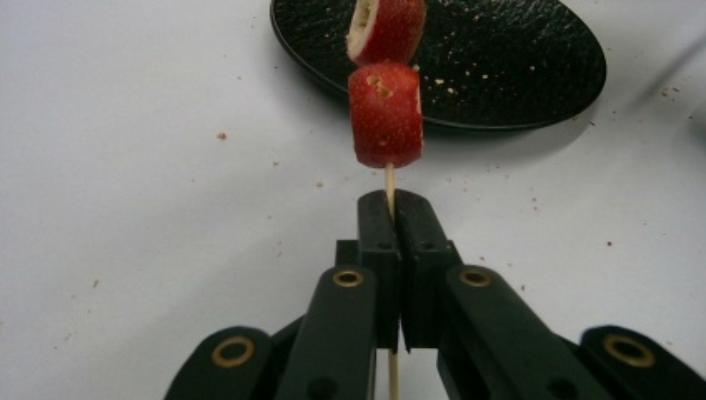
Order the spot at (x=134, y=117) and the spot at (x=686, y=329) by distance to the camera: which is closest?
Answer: The spot at (x=686, y=329)
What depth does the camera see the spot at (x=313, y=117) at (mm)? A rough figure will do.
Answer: 194 millimetres
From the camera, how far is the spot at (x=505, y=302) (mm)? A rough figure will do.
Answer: 63 millimetres
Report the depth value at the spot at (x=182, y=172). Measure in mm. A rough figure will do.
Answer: 164 millimetres
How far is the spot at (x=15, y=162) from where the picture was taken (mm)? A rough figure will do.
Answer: 158 millimetres
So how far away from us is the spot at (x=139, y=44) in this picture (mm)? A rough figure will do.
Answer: 218 millimetres
